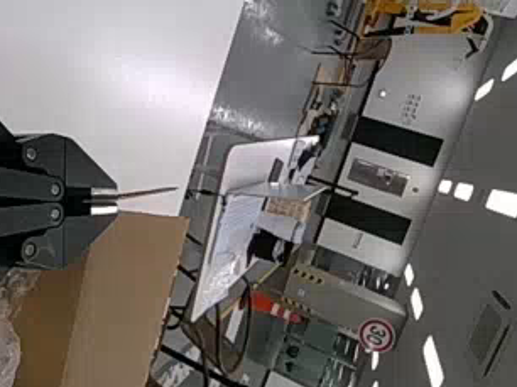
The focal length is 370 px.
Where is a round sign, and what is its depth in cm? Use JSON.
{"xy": [375, 333], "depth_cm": 465.2}
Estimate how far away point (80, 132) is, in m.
0.371
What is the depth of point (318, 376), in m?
10.536
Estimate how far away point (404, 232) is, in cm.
978.8
